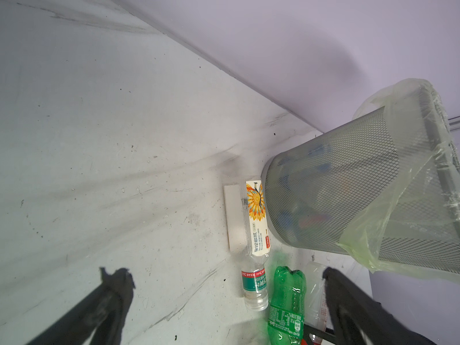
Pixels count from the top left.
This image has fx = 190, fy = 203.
Question: With the picture turned half a revolution, where would the green-white label at column 287, row 321 lie relative to the gripper, left or right?
Answer: left

Question: Rotate this image 180 degrees: would the green-white label at column 287, row 321 then appear lower than the sunflower label at column 255, row 192?
Answer: no

Question: Which sideways direction, left or right, would not bring the gripper nearer to the green-white label at column 287, row 321 as the camera sees it?
Answer: left

